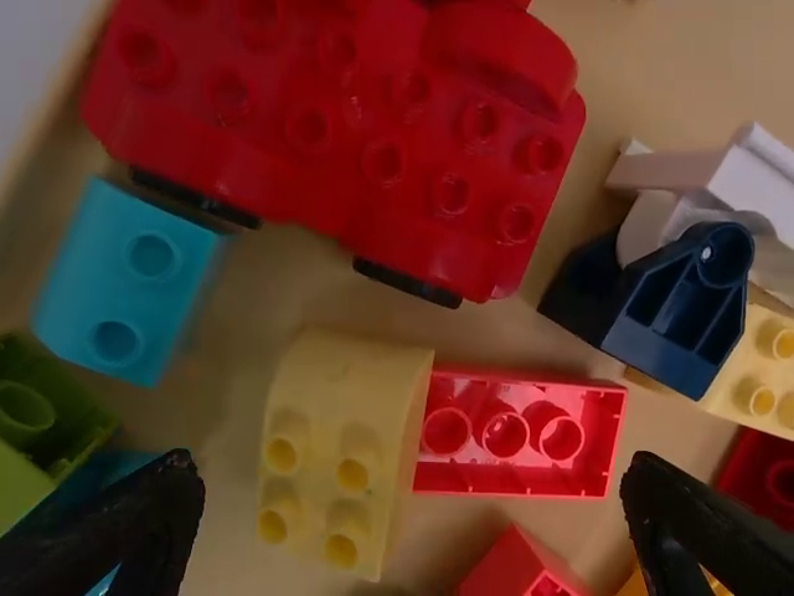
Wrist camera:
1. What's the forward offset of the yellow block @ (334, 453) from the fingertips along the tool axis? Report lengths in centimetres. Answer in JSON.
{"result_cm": 0.8}
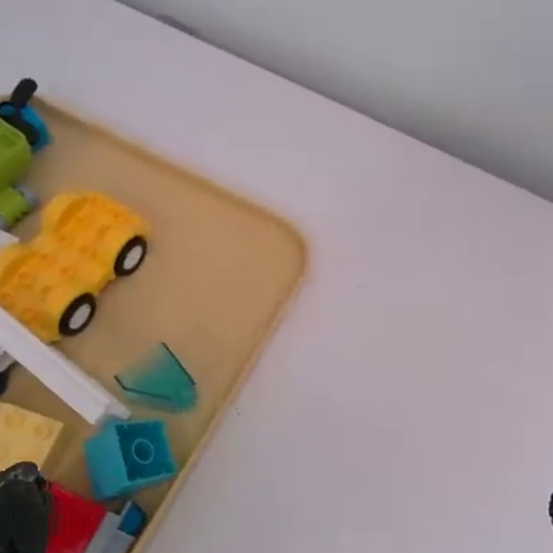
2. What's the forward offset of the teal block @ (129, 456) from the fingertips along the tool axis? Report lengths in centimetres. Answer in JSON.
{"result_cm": 13.6}
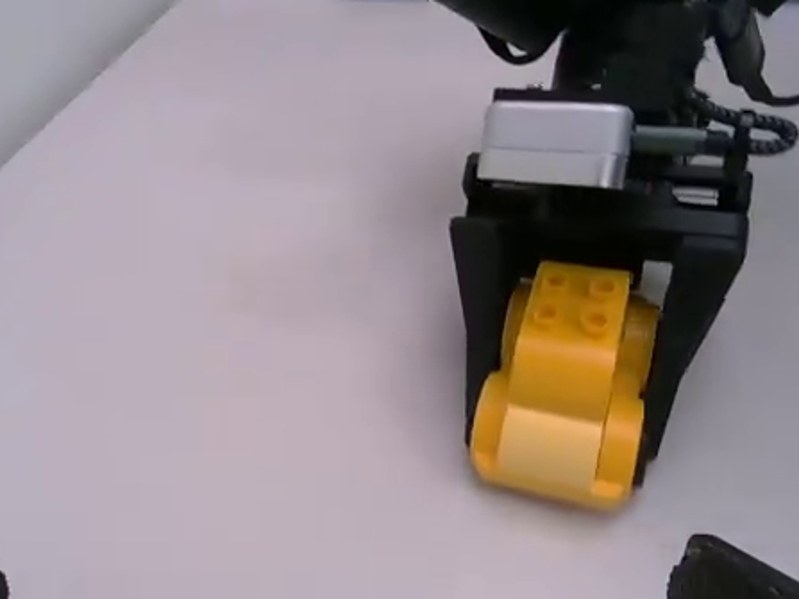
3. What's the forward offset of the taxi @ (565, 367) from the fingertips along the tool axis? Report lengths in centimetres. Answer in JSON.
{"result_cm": 13.3}
